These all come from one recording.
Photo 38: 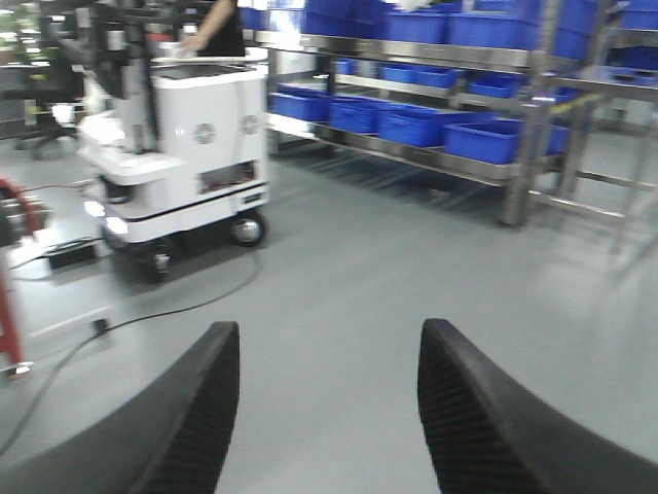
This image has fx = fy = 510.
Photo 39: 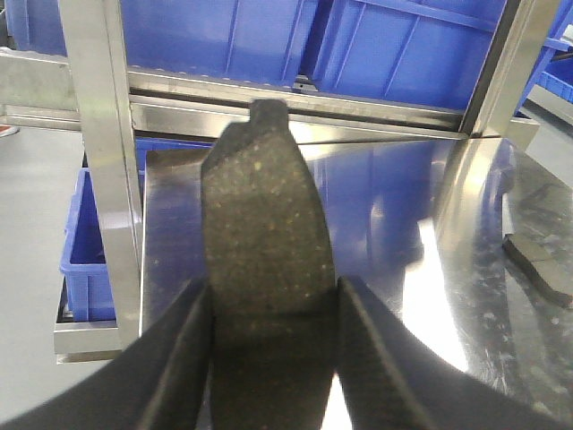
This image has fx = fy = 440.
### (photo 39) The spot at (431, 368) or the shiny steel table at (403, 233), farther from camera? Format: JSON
{"answer": "shiny steel table at (403, 233)"}

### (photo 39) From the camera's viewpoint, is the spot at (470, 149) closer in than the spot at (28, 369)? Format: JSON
{"answer": true}

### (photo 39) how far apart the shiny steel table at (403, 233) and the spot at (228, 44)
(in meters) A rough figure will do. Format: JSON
{"answer_m": 0.4}

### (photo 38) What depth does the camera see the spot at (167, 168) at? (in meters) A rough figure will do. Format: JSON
{"answer_m": 2.1}

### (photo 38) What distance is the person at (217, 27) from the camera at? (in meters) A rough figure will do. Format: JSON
{"answer_m": 2.5}

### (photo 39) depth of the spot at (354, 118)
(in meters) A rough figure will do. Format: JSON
{"answer_m": 0.7}

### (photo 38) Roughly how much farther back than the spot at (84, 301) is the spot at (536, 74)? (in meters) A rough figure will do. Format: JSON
{"answer_m": 0.4}

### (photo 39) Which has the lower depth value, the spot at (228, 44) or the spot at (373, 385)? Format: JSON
{"answer": "spot at (373, 385)"}

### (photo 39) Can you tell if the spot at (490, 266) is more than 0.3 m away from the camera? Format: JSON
{"answer": true}

